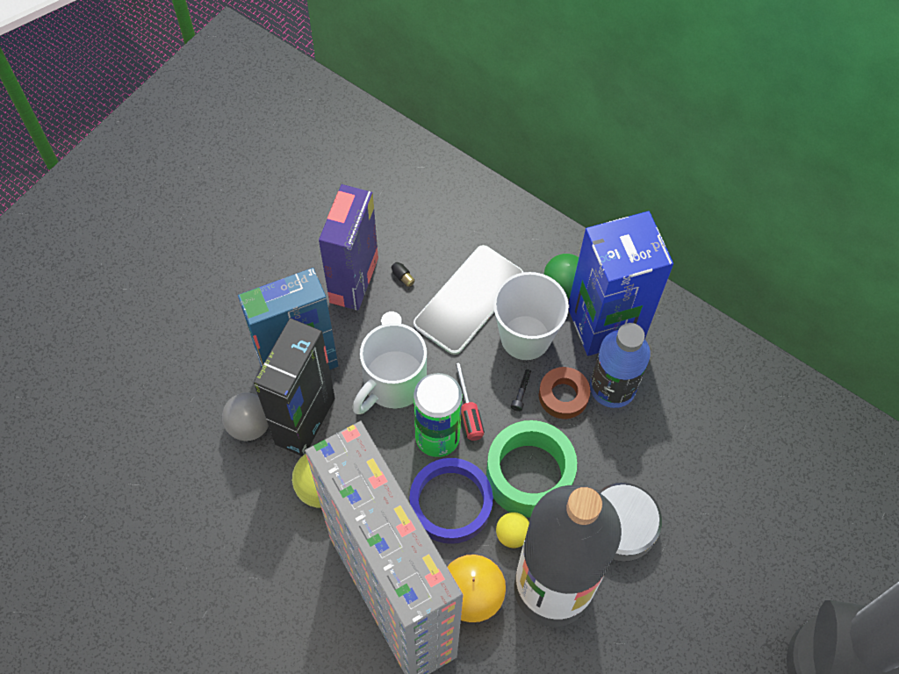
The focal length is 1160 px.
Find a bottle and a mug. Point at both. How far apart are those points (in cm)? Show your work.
Bottle: pixel (620, 366), depth ~ 131.4 cm
Mug: pixel (391, 362), depth ~ 142.7 cm
Difference in the image plane ~ 26.6 cm
Depth difference = 142.7 - 131.4 = 11.3 cm
Straight-line distance = sqrt(difference in the image plane**2 + depth difference**2) = sqrt(26.6**2 + 11.3**2) = 28.9 cm
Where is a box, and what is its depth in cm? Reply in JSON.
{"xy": [349, 247], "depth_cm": 132.3}
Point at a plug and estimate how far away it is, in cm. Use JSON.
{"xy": [402, 274], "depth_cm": 146.7}
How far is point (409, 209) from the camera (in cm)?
153.0
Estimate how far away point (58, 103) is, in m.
2.651
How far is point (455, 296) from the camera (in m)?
1.464
